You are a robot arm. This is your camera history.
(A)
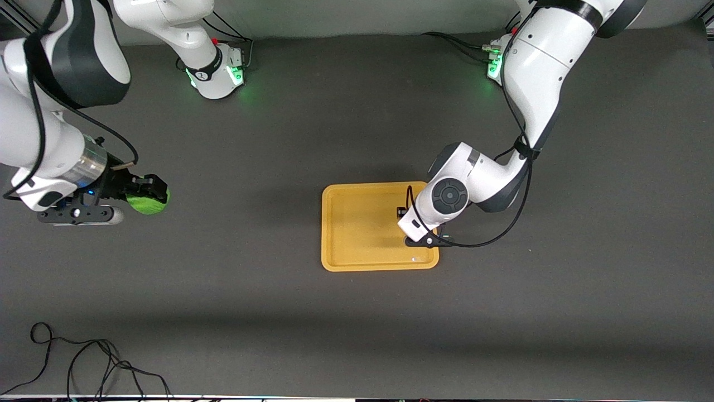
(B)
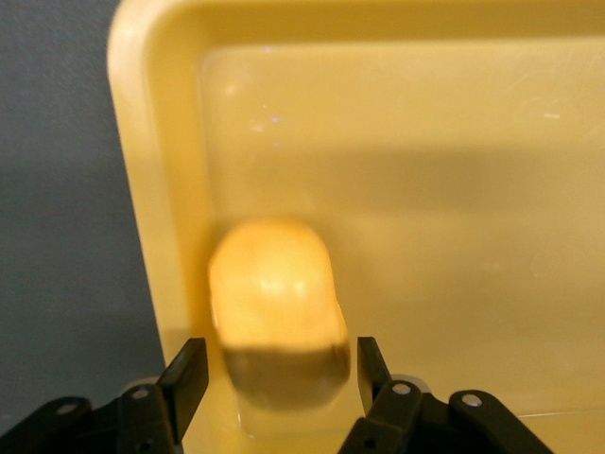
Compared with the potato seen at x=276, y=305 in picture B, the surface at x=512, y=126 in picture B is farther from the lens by 2.6 cm.
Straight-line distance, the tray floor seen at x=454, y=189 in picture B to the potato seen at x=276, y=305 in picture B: 10.3 cm.
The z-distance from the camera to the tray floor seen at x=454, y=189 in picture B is 17.7 cm.
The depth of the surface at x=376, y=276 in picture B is 19.0 cm.
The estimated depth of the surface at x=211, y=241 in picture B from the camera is 17.4 cm.
